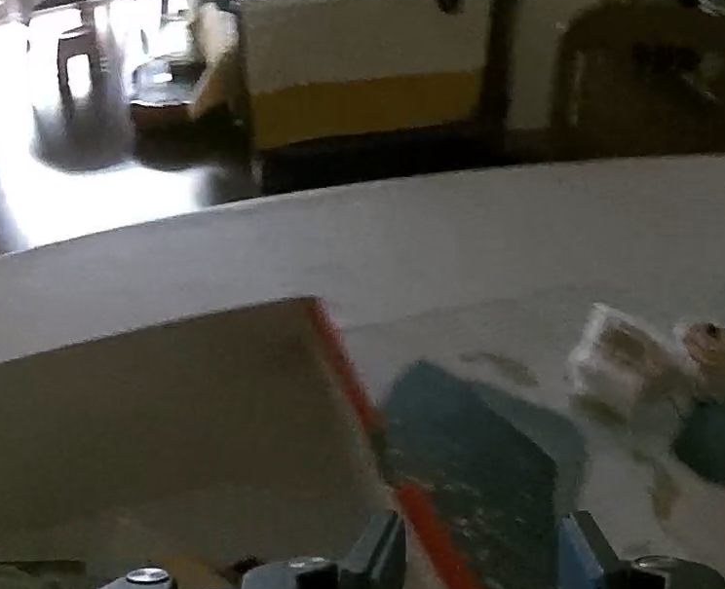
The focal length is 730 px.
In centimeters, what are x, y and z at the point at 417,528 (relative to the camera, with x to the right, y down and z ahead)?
(1.7, 7.7, 23.3)

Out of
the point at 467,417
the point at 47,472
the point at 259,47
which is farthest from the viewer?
the point at 259,47

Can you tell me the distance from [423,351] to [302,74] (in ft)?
5.096

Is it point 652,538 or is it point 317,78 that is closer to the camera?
point 652,538

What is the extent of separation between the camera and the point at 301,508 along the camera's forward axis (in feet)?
1.170

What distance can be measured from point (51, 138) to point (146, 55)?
0.804m

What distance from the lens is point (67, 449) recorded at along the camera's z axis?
1.072ft

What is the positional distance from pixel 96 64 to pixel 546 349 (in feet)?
10.452

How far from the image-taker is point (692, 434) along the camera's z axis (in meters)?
0.395

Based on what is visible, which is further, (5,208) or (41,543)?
(5,208)

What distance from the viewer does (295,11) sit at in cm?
177.1

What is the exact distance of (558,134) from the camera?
1.202 metres

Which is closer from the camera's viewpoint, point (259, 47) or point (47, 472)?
point (47, 472)

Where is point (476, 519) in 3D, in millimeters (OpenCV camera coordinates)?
(56, 114, 355)

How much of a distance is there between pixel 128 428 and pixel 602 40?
105.8 centimetres

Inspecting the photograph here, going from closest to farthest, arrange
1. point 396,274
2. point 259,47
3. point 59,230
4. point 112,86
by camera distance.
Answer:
point 396,274 → point 259,47 → point 59,230 → point 112,86

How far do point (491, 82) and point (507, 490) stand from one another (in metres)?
1.897

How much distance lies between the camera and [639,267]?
1.756 ft

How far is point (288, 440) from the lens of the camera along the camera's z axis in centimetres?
36.7

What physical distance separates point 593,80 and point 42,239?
1.844 metres

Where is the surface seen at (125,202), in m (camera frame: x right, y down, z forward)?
(-0.738, -0.291, 2.174)

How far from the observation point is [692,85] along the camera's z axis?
2.841 meters

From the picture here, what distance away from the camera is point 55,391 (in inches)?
12.13
